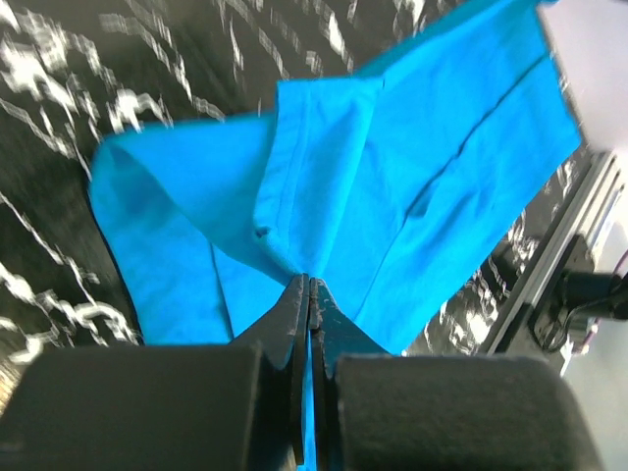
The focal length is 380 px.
What's the camera depth reading for the bright blue t-shirt seen at (412,167)? Use inches.
=> Approximately 14.7 inches
Figure out the depth difference between the spot at (562,35) and the closer spot at (528,253)
Use inches.
=> Approximately 3.3 inches
What depth would a depth sensor at the camera report for the spot at (409,79)? Use inches.
=> Approximately 14.9 inches
camera to the spot at (502,393) longer than camera to the spot at (97,127)? Write 1 for yes and 0 for no.
=> 0
I want to know how far the spot at (239,322) is from the camera. Use inches.
=> Approximately 10.2 inches
